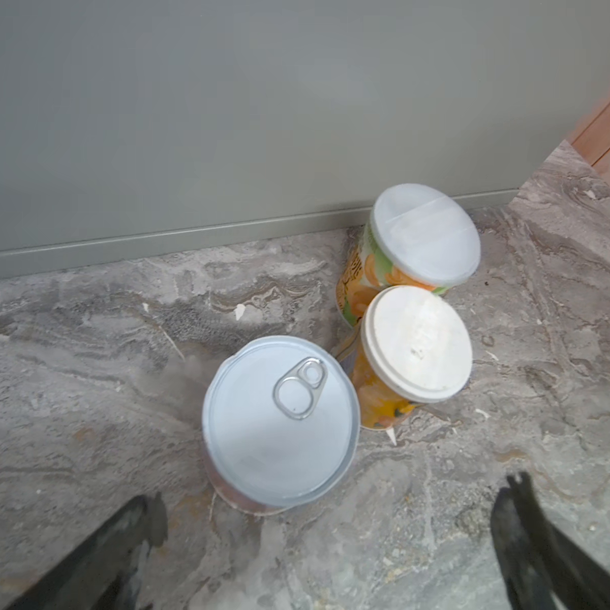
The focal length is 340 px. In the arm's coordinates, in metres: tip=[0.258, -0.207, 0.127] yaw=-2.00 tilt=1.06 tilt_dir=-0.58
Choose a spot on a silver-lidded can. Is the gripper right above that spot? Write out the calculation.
Silver-lidded can: at (281, 418)
Where the gripper would land: (261, 533)
Gap right in the image ≈ -0.003 m
Gap up in the image ≈ 0.042 m
Image right, in the arm's axes = (cos(yaw), sin(yaw)) = (cos(-2.00), sin(-2.00)) = (-0.416, -0.909)
Image up, in the arm's axes = (-sin(yaw), cos(yaw)) = (0.909, -0.416)
Move = gap right × image right + gap up × image up = -0.003 × (-0.416, -0.909) + 0.042 × (0.909, -0.416) = (0.039, -0.015) m
Goal = tip + move = (0.258, -0.207) + (0.039, -0.015) = (0.297, -0.222) m
Length of the move = √(0.039² + (-0.015)²) = 0.042 m
Lined up (within 0.02 m)? 0.042 ≥ 0.02, so no
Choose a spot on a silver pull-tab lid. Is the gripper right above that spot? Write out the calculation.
Silver pull-tab lid: at (308, 371)
Where the gripper would land: (261, 533)
Gap right in the image ≈ 0.010 m
Gap up in the image ≈ 0.065 m
Image right, in the arm's axes = (cos(yaw), sin(yaw)) = (cos(-2.00), sin(-2.00)) = (-0.416, -0.909)
Image up, in the arm's axes = (-sin(yaw), cos(yaw)) = (0.909, -0.416)
Move = gap right × image right + gap up × image up = 0.010 × (-0.416, -0.909) + 0.065 × (0.909, -0.416) = (0.055, -0.036) m
Goal = tip + move = (0.258, -0.207) + (0.055, -0.036) = (0.313, -0.243) m
Length of the move = √(0.055² + (-0.036)²) = 0.066 m
Lined up (within 0.02 m)? 0.066 ≥ 0.02, so no
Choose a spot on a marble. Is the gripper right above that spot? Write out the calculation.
Marble: at (24, 390)
Where the gripper would land: (261, 533)
Gap right in the image ≈ -0.138 m
Gap up in the image ≈ 0.064 m
Image right, in the arm's axes = (cos(yaw), sin(yaw)) = (cos(-2.00), sin(-2.00)) = (-0.416, -0.909)
Image up, in the arm's axes = (-sin(yaw), cos(yaw)) = (0.909, -0.416)
Move = gap right × image right + gap up × image up = -0.138 × (-0.416, -0.909) + 0.064 × (0.909, -0.416) = (0.116, 0.099) m
Goal = tip + move = (0.258, -0.207) + (0.116, 0.099) = (0.374, -0.108) m
Length of the move = √(0.116² + 0.099²) = 0.153 m
Lined up (within 0.02 m)? 0.153 ≥ 0.02, so no
